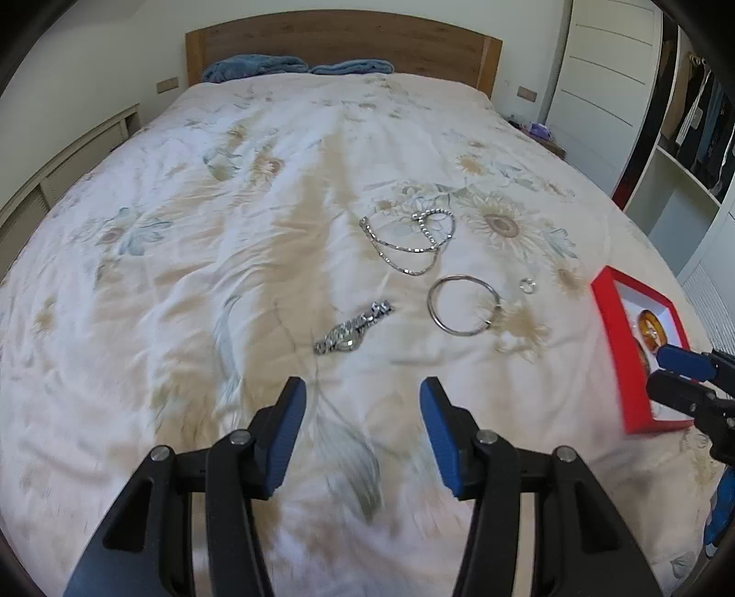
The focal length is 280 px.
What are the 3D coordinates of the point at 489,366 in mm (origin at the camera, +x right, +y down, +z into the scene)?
(100, 45, 208)

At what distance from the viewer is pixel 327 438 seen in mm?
168

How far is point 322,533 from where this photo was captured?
127 millimetres

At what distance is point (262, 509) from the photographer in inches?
5.25

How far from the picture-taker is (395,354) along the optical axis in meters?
0.21

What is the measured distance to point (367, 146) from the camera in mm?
445

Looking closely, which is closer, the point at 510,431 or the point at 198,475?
the point at 198,475

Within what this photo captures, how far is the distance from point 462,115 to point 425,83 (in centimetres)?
36.2

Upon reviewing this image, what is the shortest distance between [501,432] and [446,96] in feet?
4.38

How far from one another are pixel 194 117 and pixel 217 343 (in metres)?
0.98

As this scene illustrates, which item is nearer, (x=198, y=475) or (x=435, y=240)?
(x=198, y=475)

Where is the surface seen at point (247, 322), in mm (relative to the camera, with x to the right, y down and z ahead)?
(-89, 10, 204)

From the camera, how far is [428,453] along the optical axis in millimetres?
168

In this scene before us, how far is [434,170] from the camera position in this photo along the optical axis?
40.9cm

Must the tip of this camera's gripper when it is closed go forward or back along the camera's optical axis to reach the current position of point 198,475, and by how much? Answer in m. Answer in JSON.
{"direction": "back", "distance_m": 0.070}

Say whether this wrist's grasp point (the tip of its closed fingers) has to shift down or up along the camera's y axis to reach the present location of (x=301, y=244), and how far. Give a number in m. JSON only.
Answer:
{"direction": "up", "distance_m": 0.097}

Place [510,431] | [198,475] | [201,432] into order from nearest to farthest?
1. [198,475]
2. [201,432]
3. [510,431]

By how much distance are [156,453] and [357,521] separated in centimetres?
12.6

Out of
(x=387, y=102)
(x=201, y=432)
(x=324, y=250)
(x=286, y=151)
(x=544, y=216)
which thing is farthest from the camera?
(x=387, y=102)

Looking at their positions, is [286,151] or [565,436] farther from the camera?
[286,151]

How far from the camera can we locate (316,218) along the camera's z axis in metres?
0.29

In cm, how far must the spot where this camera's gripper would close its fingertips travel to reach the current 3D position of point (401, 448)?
7.2

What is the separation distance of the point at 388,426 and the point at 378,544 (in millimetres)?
81

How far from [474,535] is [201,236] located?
32.1 centimetres

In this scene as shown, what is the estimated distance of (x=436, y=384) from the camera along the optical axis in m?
0.11

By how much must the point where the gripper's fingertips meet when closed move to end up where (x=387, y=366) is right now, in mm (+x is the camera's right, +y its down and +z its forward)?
(17, 7, 74)

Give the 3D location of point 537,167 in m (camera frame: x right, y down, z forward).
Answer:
(0.426, -0.348, 0.532)
